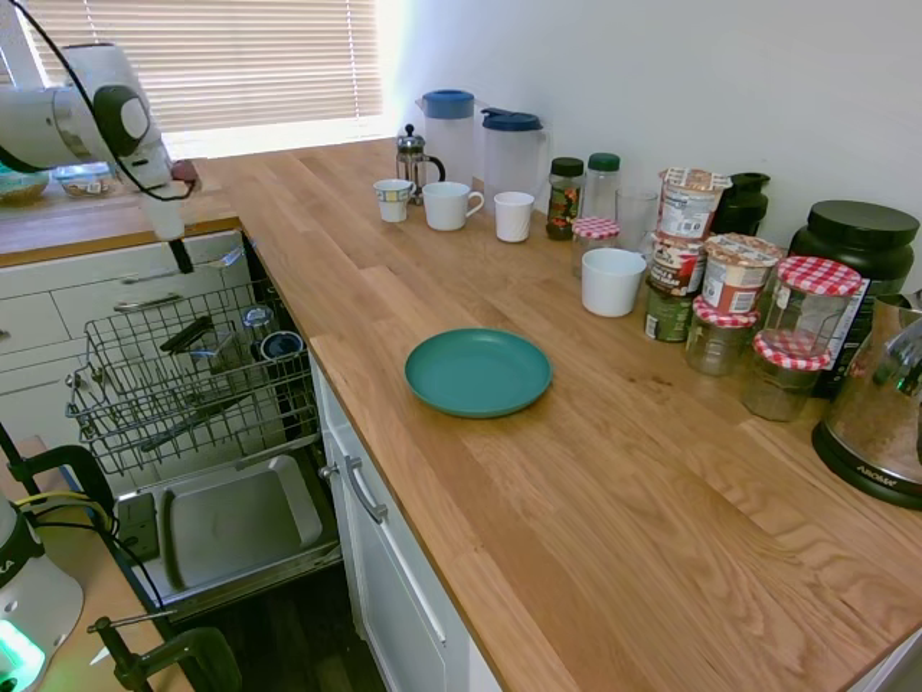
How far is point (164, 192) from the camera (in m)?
0.809
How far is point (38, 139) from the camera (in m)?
0.690
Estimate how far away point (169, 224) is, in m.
0.826
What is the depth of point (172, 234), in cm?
83.5
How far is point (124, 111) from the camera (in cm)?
71.9
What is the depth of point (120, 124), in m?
0.710
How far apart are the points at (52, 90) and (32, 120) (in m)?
0.047
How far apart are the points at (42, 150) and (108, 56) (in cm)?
15.5
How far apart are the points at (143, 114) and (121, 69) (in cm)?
6.4
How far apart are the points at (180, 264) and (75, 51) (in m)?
0.336
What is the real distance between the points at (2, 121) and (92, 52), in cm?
14.4
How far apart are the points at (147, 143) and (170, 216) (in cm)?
10.9
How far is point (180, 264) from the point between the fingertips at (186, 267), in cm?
1.8
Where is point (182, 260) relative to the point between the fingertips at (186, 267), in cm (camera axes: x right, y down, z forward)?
0.3, -0.9, -2.1
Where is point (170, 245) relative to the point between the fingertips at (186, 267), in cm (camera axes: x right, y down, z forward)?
-0.2, -2.9, -4.9
